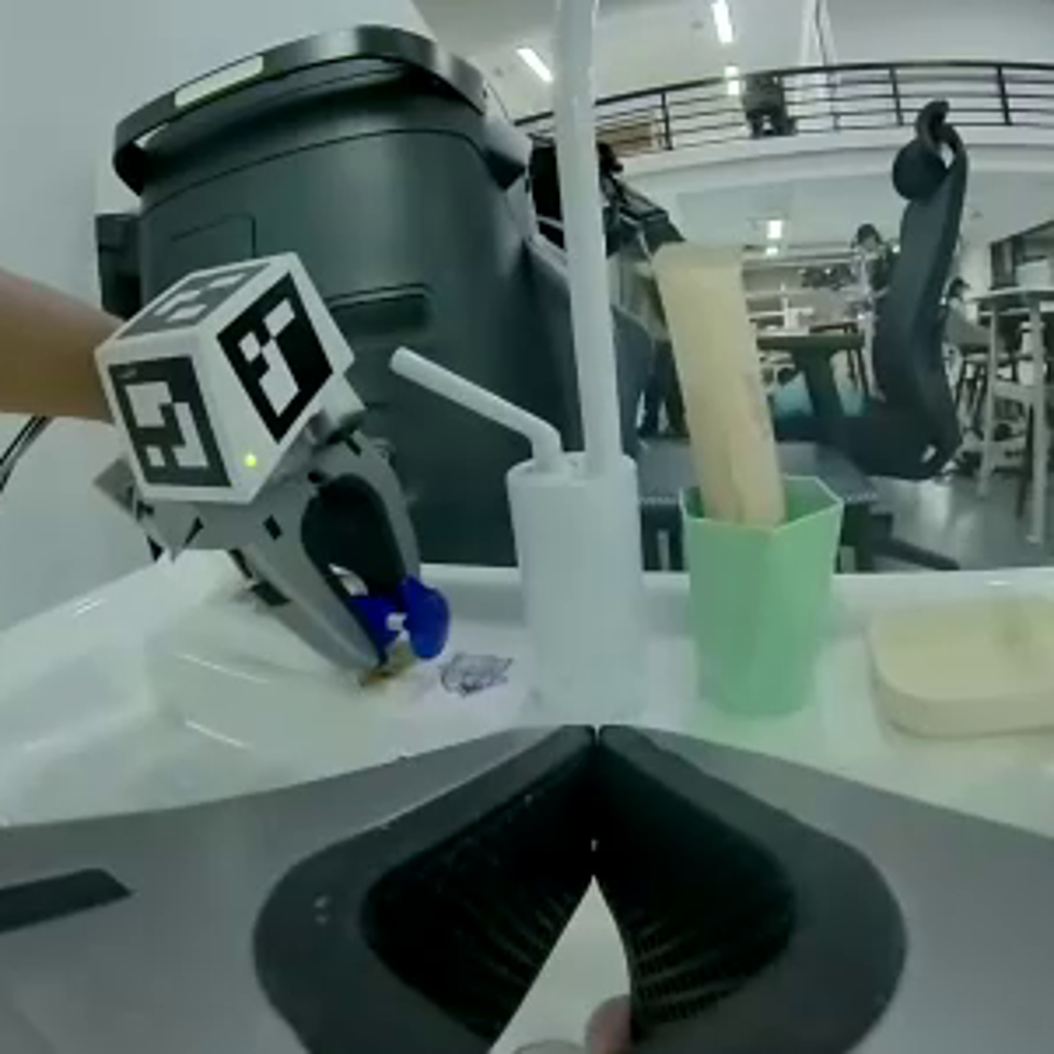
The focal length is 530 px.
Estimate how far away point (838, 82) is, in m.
4.65
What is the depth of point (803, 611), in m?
0.19
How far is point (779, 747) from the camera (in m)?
0.19
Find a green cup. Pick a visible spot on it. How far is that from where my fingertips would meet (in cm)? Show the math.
Where the fingertips would meet: pixel (563, 717), depth ~ 10.7 cm
Green cup: pixel (758, 590), depth ~ 19.0 cm
Ahead = object depth - fingertip depth = 19.0 - 10.7 = 8.3 cm
Right of the fingertips ~ 6.7 cm
Down from the fingertips ~ -0.8 cm
Total distance = sqrt(ahead**2 + right**2 + down**2) = sqrt(8.3**2 + 6.7**2 + (-0.8)**2) = 10.7 cm
